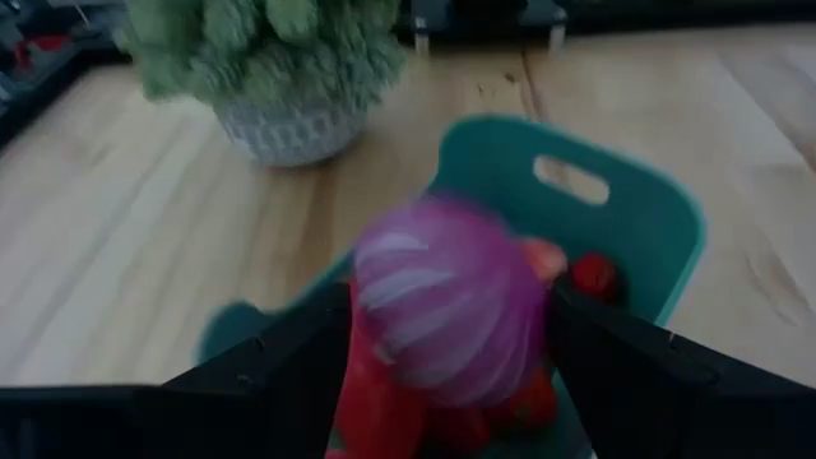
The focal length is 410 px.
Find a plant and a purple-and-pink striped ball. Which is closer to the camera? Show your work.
Plant: pixel (268, 51), depth ≈ 17.8 cm
Purple-and-pink striped ball: pixel (449, 313), depth ≈ 9.4 cm
Comparison: 9.4 < 17.8
Closer: purple-and-pink striped ball
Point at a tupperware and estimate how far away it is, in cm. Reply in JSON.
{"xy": [638, 230], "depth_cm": 15.5}
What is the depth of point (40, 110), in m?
0.332
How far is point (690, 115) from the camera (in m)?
0.263
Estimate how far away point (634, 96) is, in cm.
28.1
